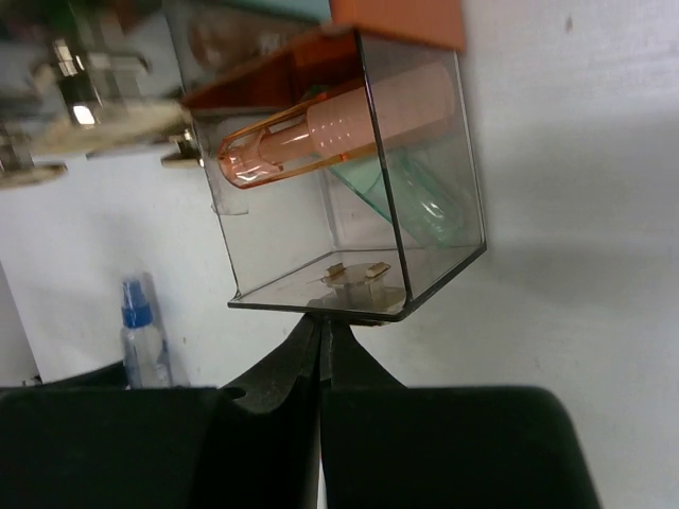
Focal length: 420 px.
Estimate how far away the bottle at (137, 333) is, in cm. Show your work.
Physical size: about 3.0 cm
Endpoints: (121, 336), (158, 330)
Size in the image = sqrt((158 - 121)^2 + (336 - 330)^2) = 37 px
Depth = focal length * physical size / size in the image = 420 * 3.0 / 37 = 34.1 cm
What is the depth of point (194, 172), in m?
0.270
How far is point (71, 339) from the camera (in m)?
0.532
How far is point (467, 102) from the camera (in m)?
0.154
